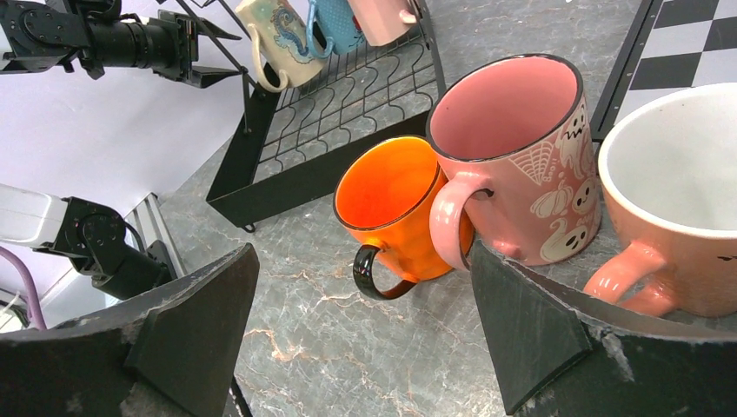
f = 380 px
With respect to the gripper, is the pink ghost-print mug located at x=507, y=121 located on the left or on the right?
right

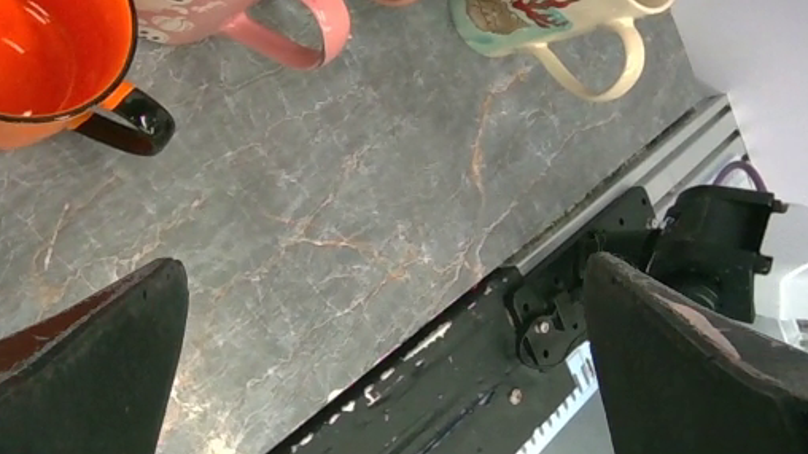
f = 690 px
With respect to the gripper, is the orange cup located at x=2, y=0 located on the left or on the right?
left

